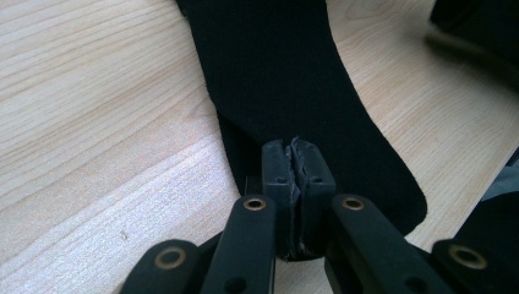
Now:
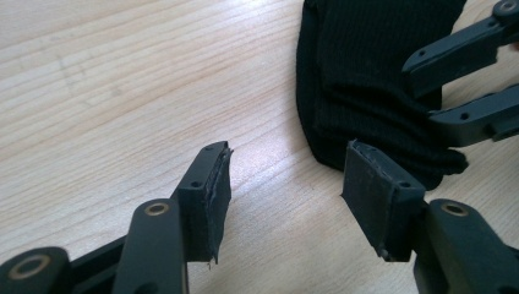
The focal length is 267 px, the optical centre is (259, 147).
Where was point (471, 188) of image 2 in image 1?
hidden
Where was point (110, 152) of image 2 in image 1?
out of view
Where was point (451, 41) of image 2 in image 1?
moved
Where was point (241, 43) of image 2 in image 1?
[55, 54]
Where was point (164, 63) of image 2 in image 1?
out of view
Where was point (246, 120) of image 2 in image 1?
[47, 158]
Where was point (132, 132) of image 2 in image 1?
out of view
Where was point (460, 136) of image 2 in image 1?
moved
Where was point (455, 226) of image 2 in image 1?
on the gripper
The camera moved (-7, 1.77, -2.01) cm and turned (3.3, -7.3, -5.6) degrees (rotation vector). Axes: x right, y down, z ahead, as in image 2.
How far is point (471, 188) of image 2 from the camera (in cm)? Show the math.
Match in image 1: hidden, so can't triangulate
Depth ≈ 13.9 cm
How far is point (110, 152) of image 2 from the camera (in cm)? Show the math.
Match in image 1: out of view, so can't triangulate
Depth ≈ 13.0 cm
